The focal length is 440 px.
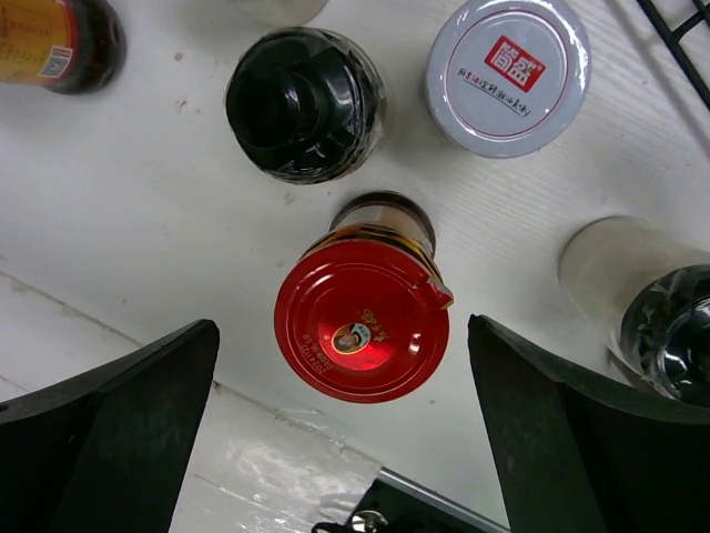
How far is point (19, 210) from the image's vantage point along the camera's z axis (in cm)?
31.5

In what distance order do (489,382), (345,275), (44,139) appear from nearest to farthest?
(489,382) < (345,275) < (44,139)

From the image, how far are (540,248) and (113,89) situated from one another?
0.957ft

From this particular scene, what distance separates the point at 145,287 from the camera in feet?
1.058

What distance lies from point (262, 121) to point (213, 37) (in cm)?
16.0

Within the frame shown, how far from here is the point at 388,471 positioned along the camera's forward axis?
1.159 feet

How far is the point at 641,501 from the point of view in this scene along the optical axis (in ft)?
0.201

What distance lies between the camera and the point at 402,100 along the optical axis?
0.260 meters

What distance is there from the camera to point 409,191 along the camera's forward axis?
0.277m

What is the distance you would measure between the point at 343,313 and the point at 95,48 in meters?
0.218

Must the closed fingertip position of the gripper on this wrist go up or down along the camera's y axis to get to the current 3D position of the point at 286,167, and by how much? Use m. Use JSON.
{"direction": "up", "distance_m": 0.059}

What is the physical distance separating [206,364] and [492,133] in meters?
0.135

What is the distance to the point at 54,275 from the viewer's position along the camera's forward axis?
329 millimetres

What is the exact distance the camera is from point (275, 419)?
0.345 metres

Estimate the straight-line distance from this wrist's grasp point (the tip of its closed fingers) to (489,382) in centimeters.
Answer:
5.1

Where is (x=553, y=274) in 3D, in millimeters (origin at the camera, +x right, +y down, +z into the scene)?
(127, 3, 283)

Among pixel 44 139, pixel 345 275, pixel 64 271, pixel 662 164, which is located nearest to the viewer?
pixel 345 275

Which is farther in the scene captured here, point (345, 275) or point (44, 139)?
point (44, 139)

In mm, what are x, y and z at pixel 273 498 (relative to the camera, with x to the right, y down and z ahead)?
(-71, 194, 371)

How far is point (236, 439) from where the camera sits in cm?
35.5

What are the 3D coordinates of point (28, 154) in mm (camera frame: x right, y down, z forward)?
(-228, -79, 300)

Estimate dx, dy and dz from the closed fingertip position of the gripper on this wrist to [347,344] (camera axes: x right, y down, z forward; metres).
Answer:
(0.002, 0.008, 0.013)

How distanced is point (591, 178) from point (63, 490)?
28.3 cm

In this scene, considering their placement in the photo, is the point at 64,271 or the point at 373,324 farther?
the point at 64,271

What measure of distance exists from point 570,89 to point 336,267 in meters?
0.110

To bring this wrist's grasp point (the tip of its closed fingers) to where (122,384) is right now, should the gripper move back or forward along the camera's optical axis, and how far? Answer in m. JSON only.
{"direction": "back", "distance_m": 0.059}

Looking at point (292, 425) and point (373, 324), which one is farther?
point (292, 425)
